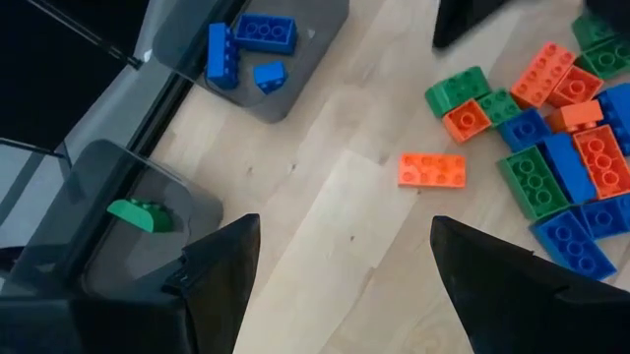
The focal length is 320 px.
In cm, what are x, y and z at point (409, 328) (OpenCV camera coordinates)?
(9.2, 15.0, 32.0)

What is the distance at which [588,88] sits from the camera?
30.8 cm

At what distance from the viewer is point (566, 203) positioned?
11.49 inches

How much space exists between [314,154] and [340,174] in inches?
1.45

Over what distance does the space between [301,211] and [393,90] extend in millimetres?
169

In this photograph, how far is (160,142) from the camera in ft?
1.295

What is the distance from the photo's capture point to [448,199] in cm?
32.9

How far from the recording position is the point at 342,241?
0.342 meters

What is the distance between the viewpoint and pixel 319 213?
0.350 m

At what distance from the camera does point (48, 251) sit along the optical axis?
34.0 centimetres

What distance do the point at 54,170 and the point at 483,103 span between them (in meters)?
1.724

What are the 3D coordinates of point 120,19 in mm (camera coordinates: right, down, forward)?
(-795, -649, 1272)

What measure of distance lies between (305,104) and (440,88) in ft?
0.482

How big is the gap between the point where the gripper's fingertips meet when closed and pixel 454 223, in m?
0.035

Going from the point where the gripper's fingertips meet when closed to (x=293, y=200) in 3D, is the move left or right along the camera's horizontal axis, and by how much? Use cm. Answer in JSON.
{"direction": "left", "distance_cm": 3.7}

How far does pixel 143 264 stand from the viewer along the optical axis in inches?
14.81

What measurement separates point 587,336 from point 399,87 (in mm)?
332

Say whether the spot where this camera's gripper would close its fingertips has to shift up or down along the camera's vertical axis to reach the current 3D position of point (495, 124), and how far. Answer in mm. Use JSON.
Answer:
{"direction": "up", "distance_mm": 74}

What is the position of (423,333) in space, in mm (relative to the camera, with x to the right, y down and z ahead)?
(106, 154, 317)

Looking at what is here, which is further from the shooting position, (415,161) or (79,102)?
(79,102)

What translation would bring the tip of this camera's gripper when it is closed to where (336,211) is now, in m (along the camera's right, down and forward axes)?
(0.010, 0.016, 0.238)

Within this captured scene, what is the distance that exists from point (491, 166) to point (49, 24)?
4.629ft

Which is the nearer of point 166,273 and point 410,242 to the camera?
point 166,273

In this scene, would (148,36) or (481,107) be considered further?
(148,36)

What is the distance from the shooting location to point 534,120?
0.306 m

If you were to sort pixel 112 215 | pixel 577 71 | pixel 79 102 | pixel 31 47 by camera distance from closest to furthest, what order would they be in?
pixel 577 71
pixel 112 215
pixel 31 47
pixel 79 102

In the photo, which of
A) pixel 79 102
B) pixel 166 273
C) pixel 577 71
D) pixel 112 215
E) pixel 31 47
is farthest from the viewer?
pixel 79 102
